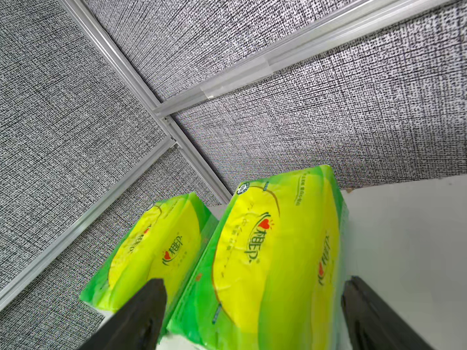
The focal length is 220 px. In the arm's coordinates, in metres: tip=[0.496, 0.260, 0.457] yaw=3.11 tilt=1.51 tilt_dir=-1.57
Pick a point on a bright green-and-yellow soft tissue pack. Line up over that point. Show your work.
Bright green-and-yellow soft tissue pack: at (256, 310)
Where the gripper would land: (288, 331)
Offset right in the image ≈ -0.015 m
Offset up in the image ≈ 0.012 m
Image right, in the arm's axes = (cos(yaw), sin(yaw)) = (cos(3.11), sin(3.11)) = (-1.000, 0.032)
Image up, in the arm's axes = (-sin(yaw), cos(yaw)) = (-0.032, -1.000)
Move = offset right × image right + offset up × image up = -0.015 × (-1.000, 0.032) + 0.012 × (-0.032, -1.000) = (0.015, -0.012) m
Target = tip + move = (0.496, 0.260) + (0.015, -0.012) = (0.511, 0.248) m
Distance to move = √(0.015² + (-0.012)²) = 0.019 m
Lined up before moving (within 0.02 m)? 0.019 < 0.02, so yes
